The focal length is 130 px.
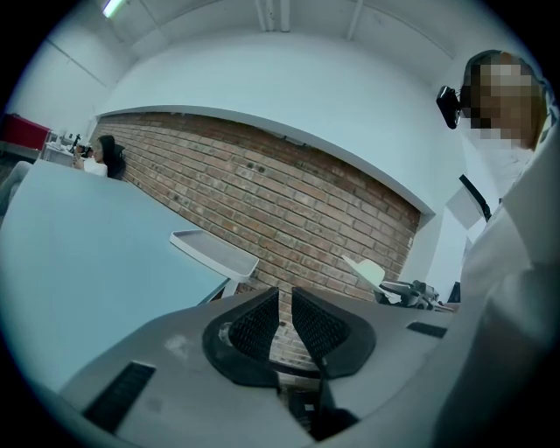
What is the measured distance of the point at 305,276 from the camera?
0.682 meters

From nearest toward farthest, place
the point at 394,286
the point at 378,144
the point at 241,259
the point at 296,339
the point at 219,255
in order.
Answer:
the point at 394,286, the point at 219,255, the point at 241,259, the point at 378,144, the point at 296,339

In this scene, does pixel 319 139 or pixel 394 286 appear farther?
pixel 319 139

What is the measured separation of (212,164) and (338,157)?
2.399ft

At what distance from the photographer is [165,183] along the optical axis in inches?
28.35

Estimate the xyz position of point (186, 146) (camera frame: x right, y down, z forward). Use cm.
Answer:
(-65.8, -53.4, 72.2)

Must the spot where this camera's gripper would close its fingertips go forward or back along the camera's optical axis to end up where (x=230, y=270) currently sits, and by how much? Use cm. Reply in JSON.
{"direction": "forward", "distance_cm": 26.2}

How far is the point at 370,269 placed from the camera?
24.1 cm

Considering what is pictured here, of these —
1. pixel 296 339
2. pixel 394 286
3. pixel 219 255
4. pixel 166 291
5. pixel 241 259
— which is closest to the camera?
pixel 166 291

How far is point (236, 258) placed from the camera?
482 mm

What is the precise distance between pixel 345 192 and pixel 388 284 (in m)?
0.558

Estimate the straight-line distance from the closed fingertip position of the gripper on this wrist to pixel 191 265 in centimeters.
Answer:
35.5

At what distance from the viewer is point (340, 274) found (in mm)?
676

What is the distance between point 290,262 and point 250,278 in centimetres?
23.8

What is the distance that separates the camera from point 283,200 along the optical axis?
0.695 meters

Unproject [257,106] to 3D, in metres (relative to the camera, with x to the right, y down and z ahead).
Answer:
(-0.130, -0.634, 0.568)

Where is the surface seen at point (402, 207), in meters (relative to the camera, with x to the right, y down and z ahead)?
(0.765, -0.100, 0.668)

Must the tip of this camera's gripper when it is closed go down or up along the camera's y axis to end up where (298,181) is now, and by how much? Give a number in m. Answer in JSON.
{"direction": "up", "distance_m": 0.282}

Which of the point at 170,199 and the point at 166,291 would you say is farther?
the point at 170,199

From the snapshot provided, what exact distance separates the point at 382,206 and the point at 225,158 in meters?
0.985

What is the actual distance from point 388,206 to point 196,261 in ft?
3.263

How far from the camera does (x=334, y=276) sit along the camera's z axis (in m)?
0.677

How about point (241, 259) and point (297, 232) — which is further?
point (297, 232)

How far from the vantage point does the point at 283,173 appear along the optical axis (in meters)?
0.698

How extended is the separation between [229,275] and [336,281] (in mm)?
581

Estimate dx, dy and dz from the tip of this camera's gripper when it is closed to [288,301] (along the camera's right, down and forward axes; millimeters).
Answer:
(28, 387, 571)

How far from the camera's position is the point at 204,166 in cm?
71.4
